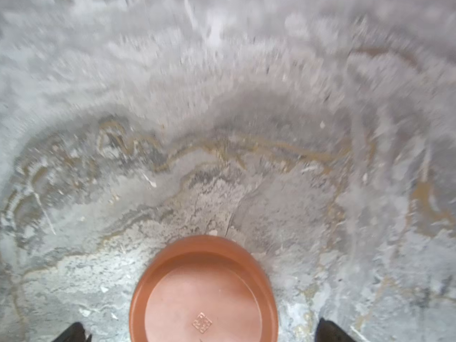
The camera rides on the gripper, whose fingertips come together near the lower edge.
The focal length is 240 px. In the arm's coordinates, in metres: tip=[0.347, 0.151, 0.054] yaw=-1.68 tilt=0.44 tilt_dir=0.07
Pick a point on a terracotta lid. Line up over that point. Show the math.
Terracotta lid: pixel (202, 326)
Spot straight below the gripper: (211, 298)
Gap right in the image ≈ -0.005 m
Gap up in the image ≈ -0.016 m
Image right, in the arm's axes = (cos(yaw), sin(yaw)) = (cos(-1.68), sin(-1.68)) = (-0.109, -0.994)
Image up, in the arm's axes = (-sin(yaw), cos(yaw)) = (0.994, -0.109)
Move = gap right × image right + gap up × image up = -0.005 × (-0.109, -0.994) + (-0.016) × (0.994, -0.109) = (-0.015, 0.007) m
New position = tip + move = (0.347, 0.151) + (-0.015, 0.007) = (0.332, 0.158) m
Distance to move = √((-0.015)² + 0.007²) = 0.017 m
Lined up before the move (within 0.02 m)? 0.017 < 0.02, so yes
